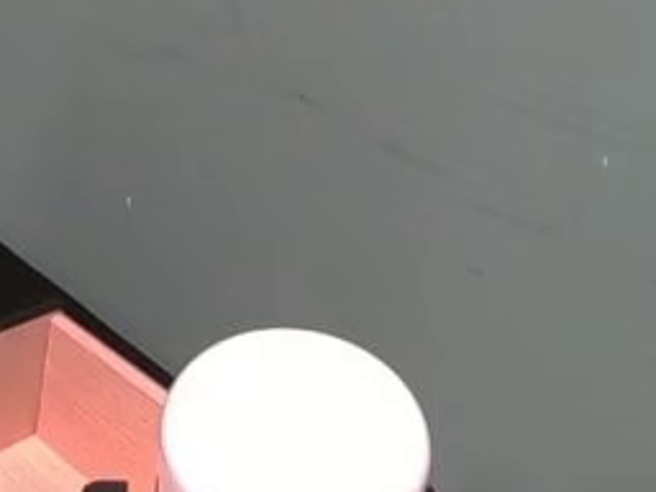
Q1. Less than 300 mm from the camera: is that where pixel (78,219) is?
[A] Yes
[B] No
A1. B

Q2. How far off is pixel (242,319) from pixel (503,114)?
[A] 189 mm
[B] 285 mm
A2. A

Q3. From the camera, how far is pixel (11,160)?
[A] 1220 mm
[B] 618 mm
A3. B

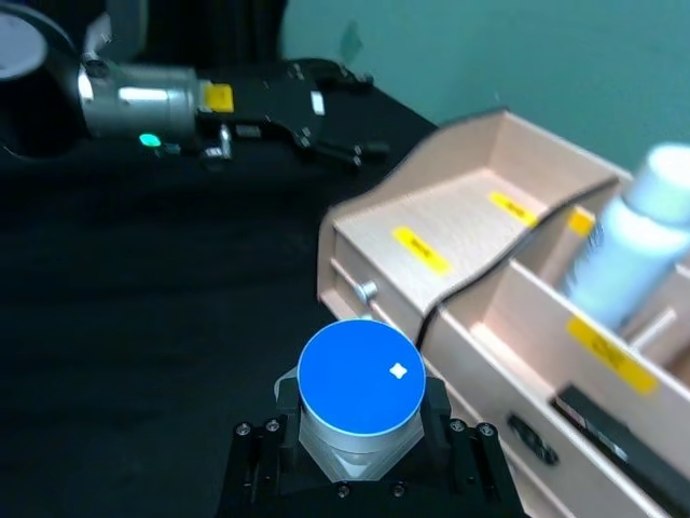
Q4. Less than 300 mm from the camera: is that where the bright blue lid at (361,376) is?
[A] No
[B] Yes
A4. B

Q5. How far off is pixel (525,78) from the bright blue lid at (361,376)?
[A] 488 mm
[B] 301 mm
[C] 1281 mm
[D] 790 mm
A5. A

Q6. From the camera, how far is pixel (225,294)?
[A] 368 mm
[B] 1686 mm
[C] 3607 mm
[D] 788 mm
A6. A

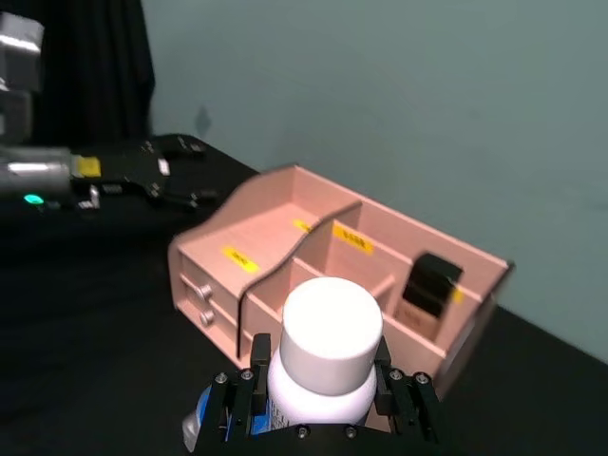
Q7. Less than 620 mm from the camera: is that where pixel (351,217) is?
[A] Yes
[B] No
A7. A

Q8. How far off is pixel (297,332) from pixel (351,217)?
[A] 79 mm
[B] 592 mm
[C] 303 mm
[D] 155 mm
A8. C

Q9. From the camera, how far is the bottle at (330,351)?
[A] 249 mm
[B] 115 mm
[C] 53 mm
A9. B

